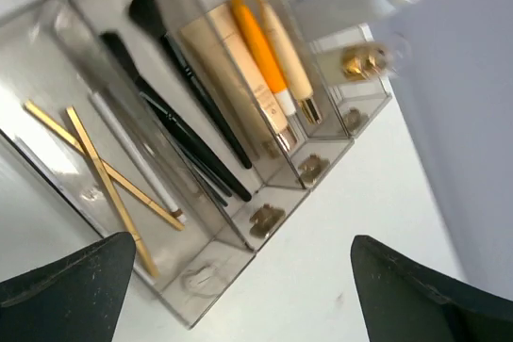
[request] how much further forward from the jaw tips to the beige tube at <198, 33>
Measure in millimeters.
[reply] ~227 mm
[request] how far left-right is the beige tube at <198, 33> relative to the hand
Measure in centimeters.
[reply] left by 4.5 cm
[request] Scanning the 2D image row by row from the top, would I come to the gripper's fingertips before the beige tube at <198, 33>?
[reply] no
